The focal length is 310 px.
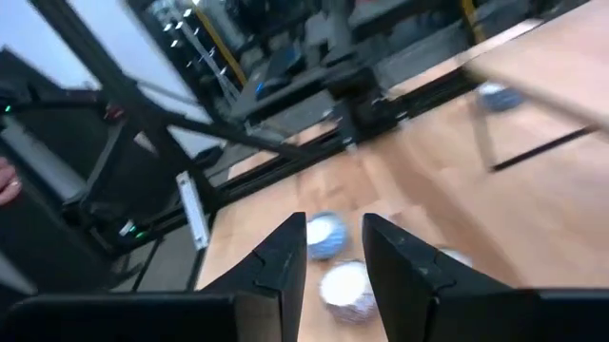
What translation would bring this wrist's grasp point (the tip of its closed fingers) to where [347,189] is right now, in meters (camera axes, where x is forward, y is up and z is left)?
(0.414, -0.010, -0.052)

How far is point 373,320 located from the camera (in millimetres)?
317

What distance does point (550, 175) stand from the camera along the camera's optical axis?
13.98 inches

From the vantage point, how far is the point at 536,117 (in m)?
0.445

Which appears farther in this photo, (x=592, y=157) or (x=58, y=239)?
(x=58, y=239)

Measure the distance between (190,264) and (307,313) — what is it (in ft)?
0.986

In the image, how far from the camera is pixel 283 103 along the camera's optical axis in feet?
3.275

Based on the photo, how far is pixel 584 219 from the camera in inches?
11.68

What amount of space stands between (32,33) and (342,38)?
2841 mm

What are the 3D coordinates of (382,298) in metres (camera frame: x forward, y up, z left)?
(0.086, -0.035, -0.020)

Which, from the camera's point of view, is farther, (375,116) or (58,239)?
(58,239)

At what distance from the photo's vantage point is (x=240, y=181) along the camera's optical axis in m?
0.723

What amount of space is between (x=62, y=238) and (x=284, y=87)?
1674 millimetres

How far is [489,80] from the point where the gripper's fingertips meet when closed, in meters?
0.275

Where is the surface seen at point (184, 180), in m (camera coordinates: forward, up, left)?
(0.621, -0.017, 0.257)

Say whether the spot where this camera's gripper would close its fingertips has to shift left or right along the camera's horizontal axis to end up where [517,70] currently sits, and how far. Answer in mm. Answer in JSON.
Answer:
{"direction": "right", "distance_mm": 180}

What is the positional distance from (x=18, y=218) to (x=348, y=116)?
1913mm

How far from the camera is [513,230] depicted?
1.057ft

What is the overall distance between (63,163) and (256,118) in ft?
4.600

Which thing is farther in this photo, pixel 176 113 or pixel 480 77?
pixel 176 113

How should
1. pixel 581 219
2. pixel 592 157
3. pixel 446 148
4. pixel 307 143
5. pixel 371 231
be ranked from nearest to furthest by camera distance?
1. pixel 371 231
2. pixel 581 219
3. pixel 592 157
4. pixel 446 148
5. pixel 307 143

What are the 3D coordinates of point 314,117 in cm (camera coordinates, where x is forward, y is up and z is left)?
(96.3, 17.3, -1.1)

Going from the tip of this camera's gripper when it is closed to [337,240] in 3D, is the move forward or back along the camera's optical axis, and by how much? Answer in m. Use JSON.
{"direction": "forward", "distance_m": 0.286}

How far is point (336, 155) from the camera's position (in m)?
0.636

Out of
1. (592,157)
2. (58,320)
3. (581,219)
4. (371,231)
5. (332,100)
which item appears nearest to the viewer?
(58,320)

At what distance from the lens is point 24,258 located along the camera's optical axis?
1.629m

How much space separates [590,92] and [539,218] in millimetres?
155
